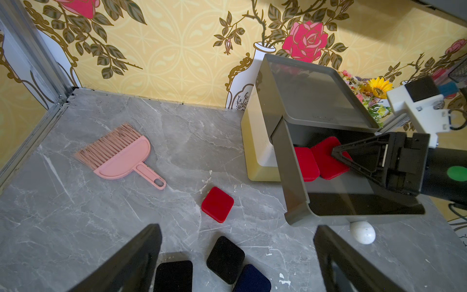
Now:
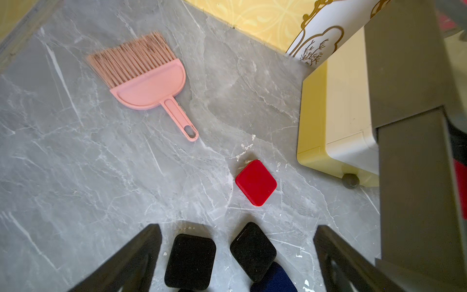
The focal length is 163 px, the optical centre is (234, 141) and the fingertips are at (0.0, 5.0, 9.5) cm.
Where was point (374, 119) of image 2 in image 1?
[268, 131]
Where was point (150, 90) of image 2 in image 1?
[124, 162]
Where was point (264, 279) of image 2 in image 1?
[239, 280]
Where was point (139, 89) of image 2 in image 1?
[116, 164]
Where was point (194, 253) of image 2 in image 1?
[174, 274]
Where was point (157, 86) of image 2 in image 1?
[129, 158]
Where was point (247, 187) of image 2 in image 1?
[211, 210]
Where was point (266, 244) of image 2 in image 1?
[234, 249]
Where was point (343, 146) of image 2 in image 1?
[263, 155]
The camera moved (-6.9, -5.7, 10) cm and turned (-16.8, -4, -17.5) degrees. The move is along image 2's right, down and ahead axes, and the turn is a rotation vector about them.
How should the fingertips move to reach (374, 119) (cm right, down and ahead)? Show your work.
Same point in image 1: (268, 131)
Lens distortion: small
With the camera's turn undone = (268, 131) rotated by (16.8, 4, 17.5) degrees = (291, 95)
Parallax in x = 291 - 374 = -83 px
Pixels from centre = 291 - 234 = 57 px
Depth = (focal length * move right - pixels from centre * move ahead) / parallax = (163 * (-6.9) - 57 * 10) / (-83) = (-1124.7 - 570) / (-83) = -1694.7 / (-83) = 20.4 cm
Right of the camera: about 17.5 cm
Down from the camera: about -2.6 cm
Offset = (right, down, depth) - fingertips = (17.5, -2.6, 20.4) - (0.0, 5.0, 9.5) = (17.5, -7.6, 10.9) cm
Is that point where the fingertips would close? no
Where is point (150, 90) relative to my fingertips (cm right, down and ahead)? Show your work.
Same point in image 1: (124, 162)
Lens distortion: small
With the camera's turn undone = (124, 162) rotated by (16.8, 4, 17.5) degrees = (142, 82)
Parallax in x = 142 - 150 = -8 px, too small to triangulate
Estimated depth: about 26.8 cm
Right of the camera: about -13.8 cm
Down from the camera: about -7.8 cm
Offset = (right, down, depth) - fingertips = (-13.8, -7.8, 26.8) - (0.0, 5.0, 9.5) = (-13.8, -12.8, 17.3) cm
Is that point where the fingertips would close? no
